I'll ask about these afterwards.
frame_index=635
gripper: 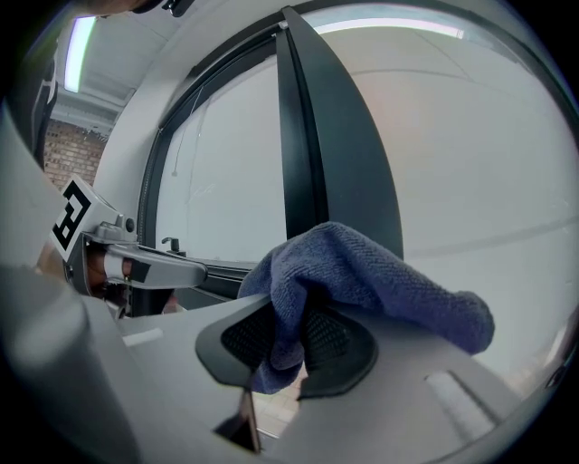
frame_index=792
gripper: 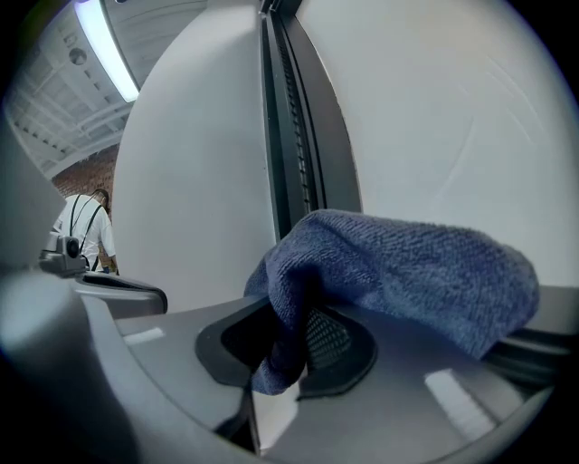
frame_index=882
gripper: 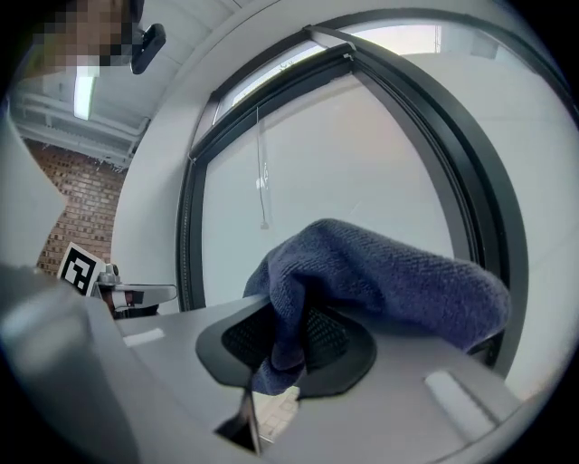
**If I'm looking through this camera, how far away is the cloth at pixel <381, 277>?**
6.6cm

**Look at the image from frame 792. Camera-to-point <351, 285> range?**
7.9cm

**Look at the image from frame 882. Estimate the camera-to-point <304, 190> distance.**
30.9cm

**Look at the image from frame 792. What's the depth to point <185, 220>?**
19.7cm

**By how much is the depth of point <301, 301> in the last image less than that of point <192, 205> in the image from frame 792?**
11.6cm

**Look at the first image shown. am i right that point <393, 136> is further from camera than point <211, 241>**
no

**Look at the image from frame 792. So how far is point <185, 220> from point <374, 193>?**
27.3cm

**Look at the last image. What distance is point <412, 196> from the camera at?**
19.5cm

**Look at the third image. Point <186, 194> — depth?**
51.8cm

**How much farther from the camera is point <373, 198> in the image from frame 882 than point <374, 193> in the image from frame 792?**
10.6cm

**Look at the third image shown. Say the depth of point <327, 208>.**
27.6cm

